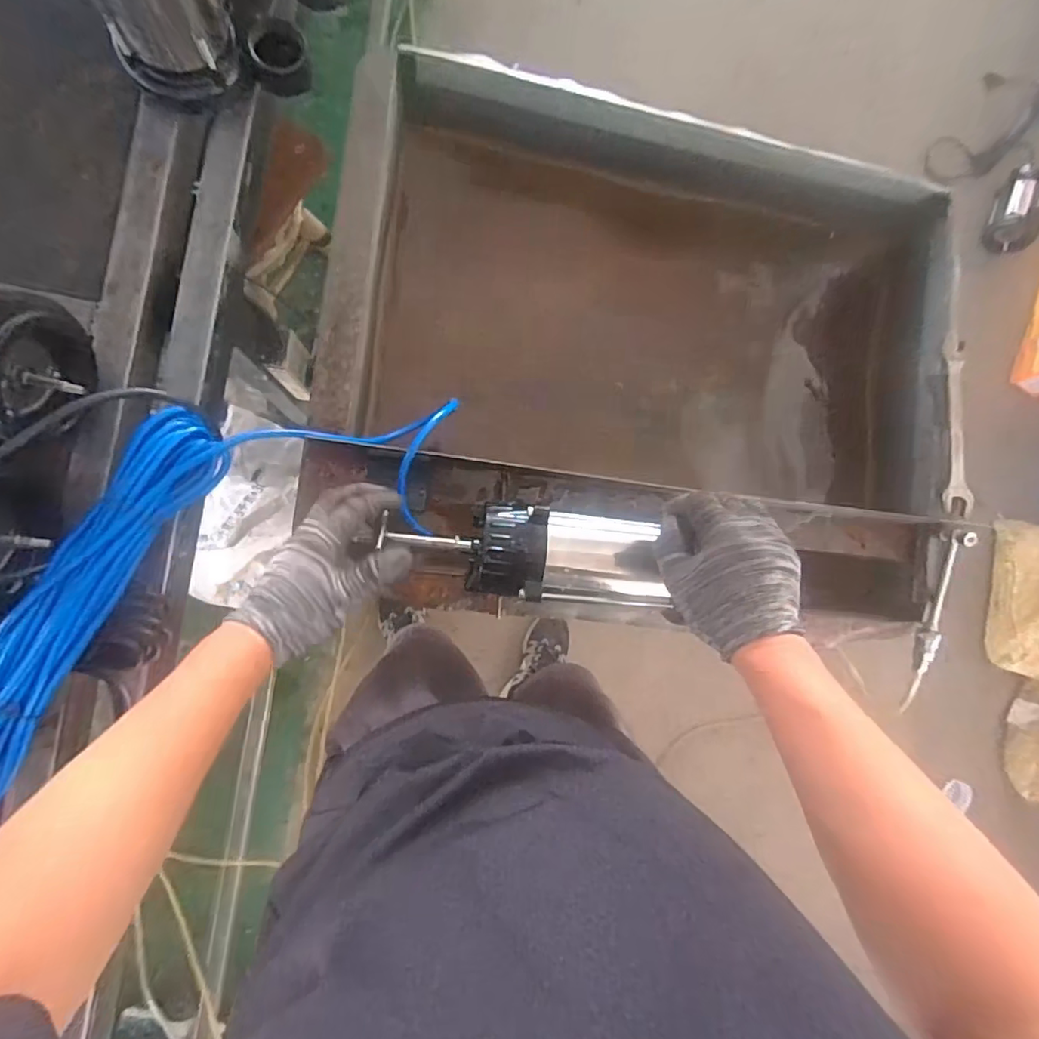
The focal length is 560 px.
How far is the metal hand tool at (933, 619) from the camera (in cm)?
66.0
